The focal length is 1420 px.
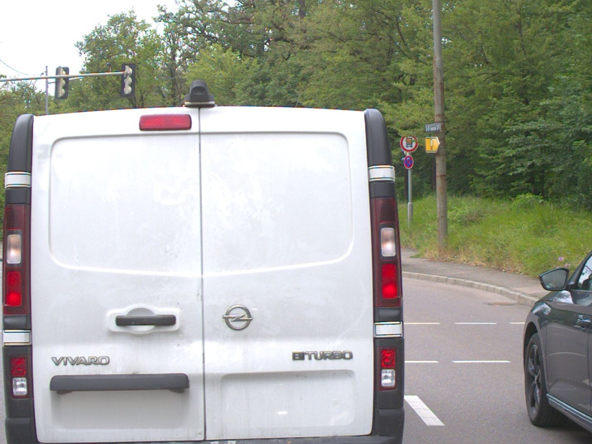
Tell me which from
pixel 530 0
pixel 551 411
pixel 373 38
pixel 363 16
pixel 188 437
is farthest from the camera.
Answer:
pixel 373 38

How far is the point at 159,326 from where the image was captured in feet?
19.8

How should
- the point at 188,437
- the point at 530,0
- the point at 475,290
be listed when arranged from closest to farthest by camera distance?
the point at 188,437, the point at 475,290, the point at 530,0

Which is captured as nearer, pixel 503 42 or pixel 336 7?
pixel 503 42

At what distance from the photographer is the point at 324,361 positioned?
6.11m

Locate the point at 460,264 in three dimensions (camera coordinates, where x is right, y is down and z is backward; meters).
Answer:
(3.48, 0.88, -30.22)

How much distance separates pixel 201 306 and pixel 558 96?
34.0m

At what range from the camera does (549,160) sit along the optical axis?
37.2m

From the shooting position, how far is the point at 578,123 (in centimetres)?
3805

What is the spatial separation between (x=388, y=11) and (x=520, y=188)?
26221 millimetres

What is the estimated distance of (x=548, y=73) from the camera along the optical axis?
39.3 m

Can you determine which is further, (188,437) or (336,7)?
(336,7)

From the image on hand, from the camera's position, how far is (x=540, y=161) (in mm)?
37201

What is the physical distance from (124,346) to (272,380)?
0.65 m

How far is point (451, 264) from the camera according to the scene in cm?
3046

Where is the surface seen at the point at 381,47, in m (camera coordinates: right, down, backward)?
(4.06, -8.30, -68.14)

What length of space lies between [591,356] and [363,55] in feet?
185

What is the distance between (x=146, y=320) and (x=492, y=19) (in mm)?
34307

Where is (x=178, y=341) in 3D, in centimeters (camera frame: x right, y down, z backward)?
(-50, 51, -606)

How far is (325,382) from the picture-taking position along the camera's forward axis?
6097mm

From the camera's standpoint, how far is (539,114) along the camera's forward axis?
3836 cm

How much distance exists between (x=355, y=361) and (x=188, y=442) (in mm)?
794

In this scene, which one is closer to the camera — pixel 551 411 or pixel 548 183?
pixel 551 411
